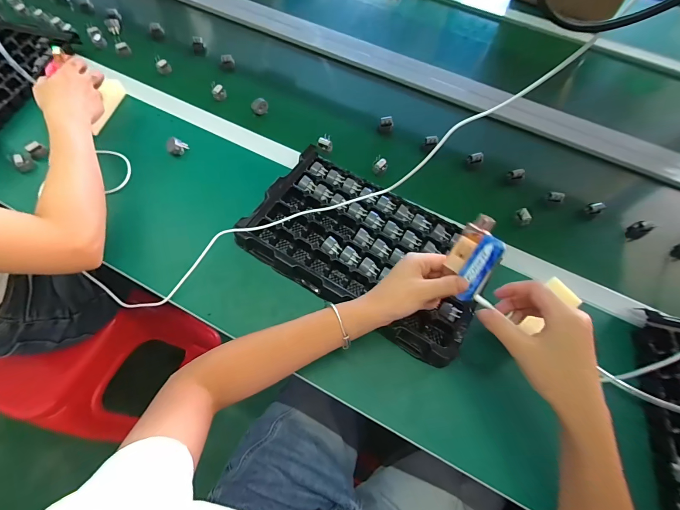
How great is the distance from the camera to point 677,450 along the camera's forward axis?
16.47 inches

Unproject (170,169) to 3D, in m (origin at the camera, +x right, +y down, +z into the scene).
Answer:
(-0.332, -0.167, 0.645)

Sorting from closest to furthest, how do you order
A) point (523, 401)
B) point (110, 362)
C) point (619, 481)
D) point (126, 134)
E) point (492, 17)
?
point (619, 481), point (523, 401), point (126, 134), point (110, 362), point (492, 17)

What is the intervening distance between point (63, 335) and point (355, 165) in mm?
618

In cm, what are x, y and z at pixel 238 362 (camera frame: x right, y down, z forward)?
(-12.5, 13.3, 40.5)

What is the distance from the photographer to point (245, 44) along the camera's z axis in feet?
4.79

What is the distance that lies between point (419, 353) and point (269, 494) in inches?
11.53

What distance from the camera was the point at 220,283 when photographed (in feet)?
1.56

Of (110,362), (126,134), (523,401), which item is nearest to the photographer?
(523,401)

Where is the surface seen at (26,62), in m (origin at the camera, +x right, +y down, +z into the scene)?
(-0.620, -0.382, 0.651)

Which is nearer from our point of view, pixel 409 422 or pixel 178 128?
pixel 409 422

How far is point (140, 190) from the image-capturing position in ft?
2.07

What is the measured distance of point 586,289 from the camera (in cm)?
50.4

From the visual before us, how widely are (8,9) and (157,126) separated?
0.55 metres

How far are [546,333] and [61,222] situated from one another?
0.57m

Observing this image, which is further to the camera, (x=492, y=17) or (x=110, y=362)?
(x=492, y=17)

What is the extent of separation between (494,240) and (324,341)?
0.772ft

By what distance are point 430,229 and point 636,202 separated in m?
0.70

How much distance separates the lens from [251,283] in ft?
1.57

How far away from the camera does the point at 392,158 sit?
138.9cm

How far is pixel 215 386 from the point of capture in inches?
15.35

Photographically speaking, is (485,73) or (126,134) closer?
(126,134)

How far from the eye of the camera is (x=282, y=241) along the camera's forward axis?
525mm
